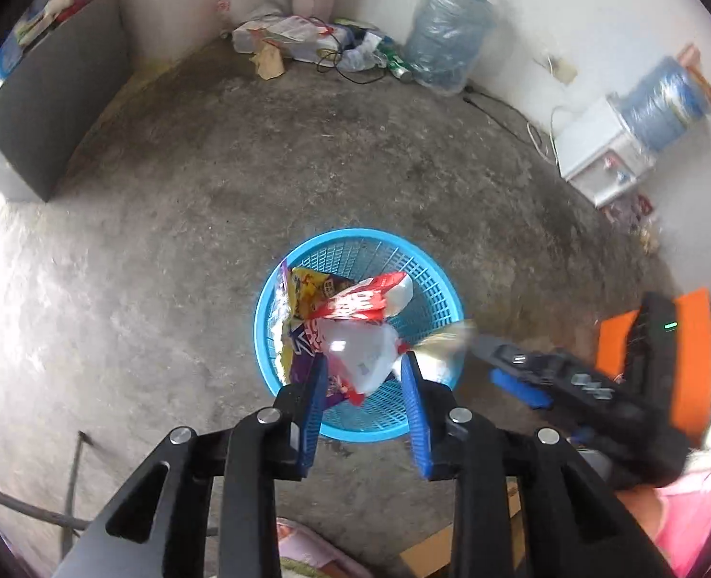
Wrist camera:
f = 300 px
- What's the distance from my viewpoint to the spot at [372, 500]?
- That's 47.3 cm.
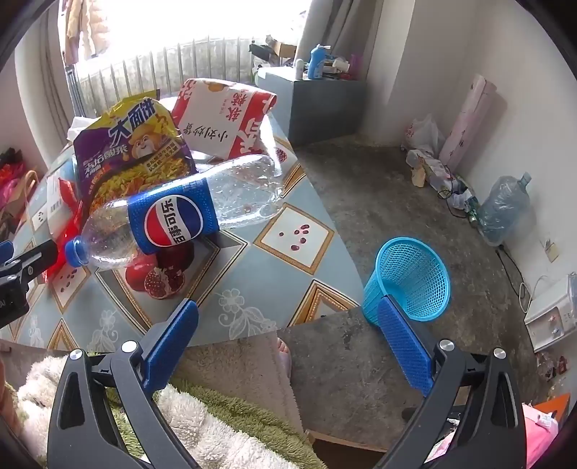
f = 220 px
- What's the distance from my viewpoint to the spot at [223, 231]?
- That's 24.7 cm.
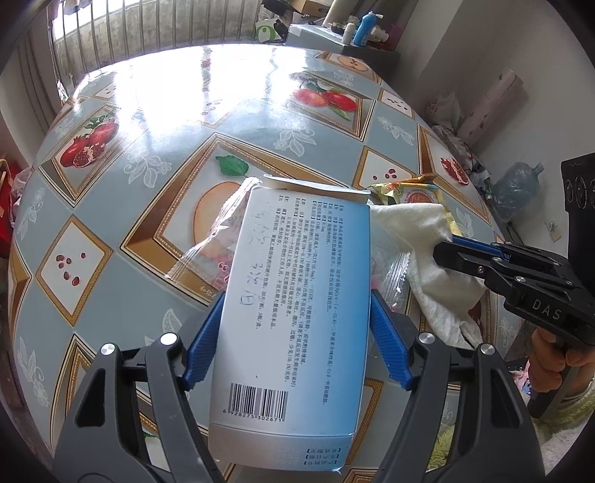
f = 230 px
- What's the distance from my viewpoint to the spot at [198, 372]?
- That's 6.7 cm.
